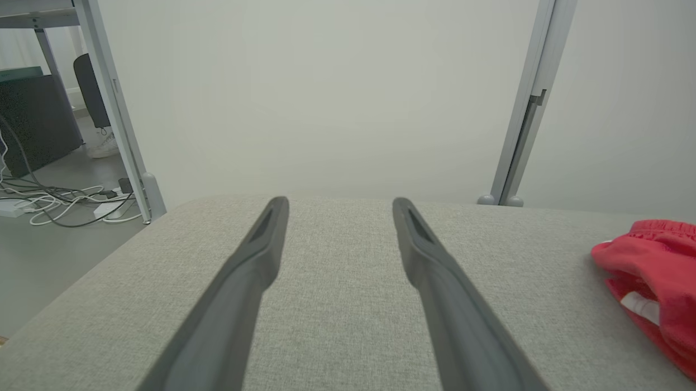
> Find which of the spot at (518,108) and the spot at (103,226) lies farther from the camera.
spot at (103,226)
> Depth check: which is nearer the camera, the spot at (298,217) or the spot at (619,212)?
spot at (298,217)
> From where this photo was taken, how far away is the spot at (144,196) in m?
0.927
